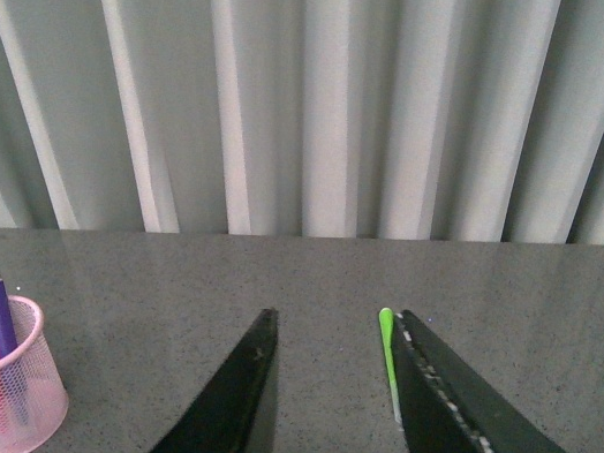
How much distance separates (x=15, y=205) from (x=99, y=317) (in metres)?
0.288

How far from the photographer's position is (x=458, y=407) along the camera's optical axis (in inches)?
2.72

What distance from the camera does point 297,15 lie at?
1.749 ft

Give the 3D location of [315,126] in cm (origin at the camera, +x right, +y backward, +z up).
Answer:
(1.6, -57.6, 12.6)

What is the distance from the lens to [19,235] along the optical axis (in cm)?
64.6

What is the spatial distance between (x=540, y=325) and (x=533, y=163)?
22.2 centimetres

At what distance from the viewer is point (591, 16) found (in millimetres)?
498

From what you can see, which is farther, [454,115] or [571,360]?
[454,115]

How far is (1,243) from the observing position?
2.054ft

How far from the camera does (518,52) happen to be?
50.9cm

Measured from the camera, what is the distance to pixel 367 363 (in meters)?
0.440

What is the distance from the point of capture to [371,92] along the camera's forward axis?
57.6 centimetres

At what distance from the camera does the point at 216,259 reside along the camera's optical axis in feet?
1.951

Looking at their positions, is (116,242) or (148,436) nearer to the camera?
(148,436)

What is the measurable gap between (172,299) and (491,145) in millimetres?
430

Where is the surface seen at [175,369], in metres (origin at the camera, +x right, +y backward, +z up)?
(-0.120, -0.433, -0.136)

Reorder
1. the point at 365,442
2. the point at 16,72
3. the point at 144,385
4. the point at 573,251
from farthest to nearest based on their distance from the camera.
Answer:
1. the point at 573,251
2. the point at 16,72
3. the point at 144,385
4. the point at 365,442

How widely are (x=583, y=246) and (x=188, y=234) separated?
54.4cm

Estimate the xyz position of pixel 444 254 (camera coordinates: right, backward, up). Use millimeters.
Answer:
(188, -615, -36)

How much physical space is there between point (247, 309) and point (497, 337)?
10.40 inches

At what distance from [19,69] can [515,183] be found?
2.115 ft

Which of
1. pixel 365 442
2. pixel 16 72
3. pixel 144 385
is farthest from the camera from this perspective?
pixel 16 72

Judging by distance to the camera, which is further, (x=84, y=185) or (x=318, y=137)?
(x=84, y=185)
